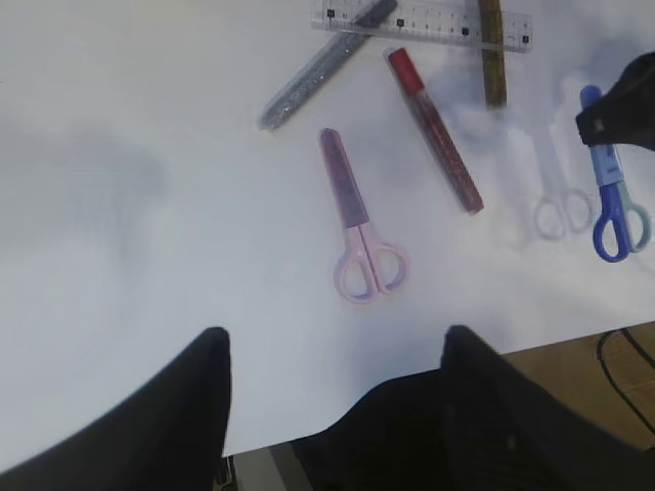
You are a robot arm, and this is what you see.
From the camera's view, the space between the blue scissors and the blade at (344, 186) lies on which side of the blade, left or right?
Right.

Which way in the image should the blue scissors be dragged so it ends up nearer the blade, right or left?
Left.

